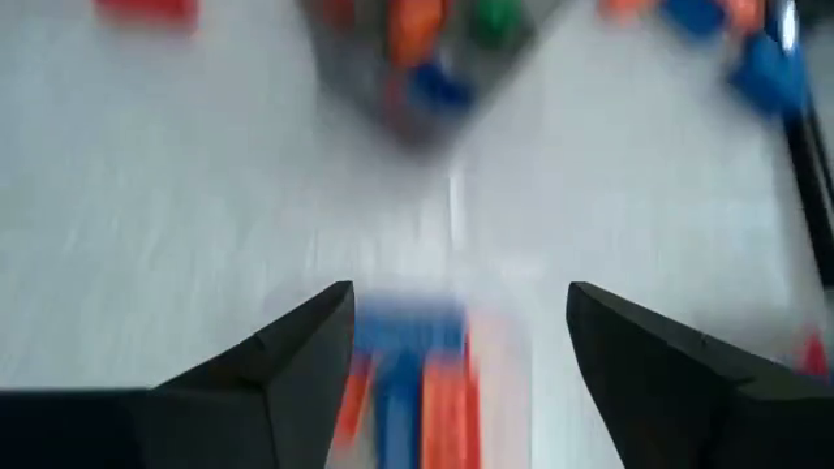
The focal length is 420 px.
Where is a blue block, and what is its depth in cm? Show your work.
Location: (769, 80)
Endpoints: (740, 62), (807, 94)
Size in the image = sqrt((807 - 740)**2 + (94 - 62)**2) = 74 px
Physical size ~ 6.8 cm
Distance from the camera = focal length * physical size / size in the image = 420 * 6.8 / 74 = 38.6 cm
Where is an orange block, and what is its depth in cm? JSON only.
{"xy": [412, 25], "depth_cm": 32.5}
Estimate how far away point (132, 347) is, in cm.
25.9
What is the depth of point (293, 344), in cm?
7.2
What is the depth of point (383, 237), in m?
0.30
